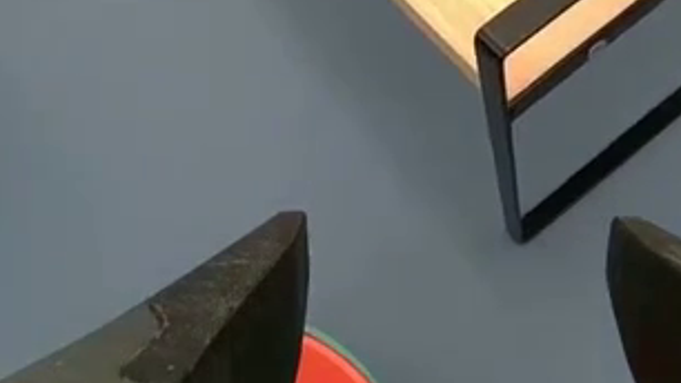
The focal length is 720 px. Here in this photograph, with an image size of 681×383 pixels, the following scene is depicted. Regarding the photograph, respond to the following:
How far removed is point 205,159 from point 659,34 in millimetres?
260

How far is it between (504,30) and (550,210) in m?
0.183

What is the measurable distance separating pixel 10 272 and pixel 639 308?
397 mm

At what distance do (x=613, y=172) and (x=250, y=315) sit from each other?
0.308m

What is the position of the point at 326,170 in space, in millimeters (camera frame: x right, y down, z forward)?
(-7, -12, 395)

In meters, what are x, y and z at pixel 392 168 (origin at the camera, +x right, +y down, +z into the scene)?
(0.029, -0.013, 0.385)

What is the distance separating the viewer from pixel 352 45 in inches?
16.48

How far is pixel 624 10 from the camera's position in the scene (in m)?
0.217

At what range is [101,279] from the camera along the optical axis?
15.95 inches

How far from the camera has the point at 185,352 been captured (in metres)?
0.070

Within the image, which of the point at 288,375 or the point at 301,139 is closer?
the point at 288,375

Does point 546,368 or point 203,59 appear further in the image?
point 203,59

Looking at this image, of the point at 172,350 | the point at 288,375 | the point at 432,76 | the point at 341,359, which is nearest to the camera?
the point at 172,350

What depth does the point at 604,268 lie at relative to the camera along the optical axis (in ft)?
1.114

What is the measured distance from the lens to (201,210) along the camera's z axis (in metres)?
0.405

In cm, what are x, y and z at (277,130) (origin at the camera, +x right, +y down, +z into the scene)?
(-3.5, -3.5, 41.1)

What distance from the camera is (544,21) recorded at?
188 mm

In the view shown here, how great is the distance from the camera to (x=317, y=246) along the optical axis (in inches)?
14.96

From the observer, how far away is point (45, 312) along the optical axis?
0.406 m

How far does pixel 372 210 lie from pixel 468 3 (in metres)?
0.165

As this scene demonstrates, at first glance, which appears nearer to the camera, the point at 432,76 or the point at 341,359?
the point at 341,359

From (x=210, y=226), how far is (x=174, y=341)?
33.2cm

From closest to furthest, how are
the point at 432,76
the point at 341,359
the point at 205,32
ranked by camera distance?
the point at 341,359 < the point at 432,76 < the point at 205,32
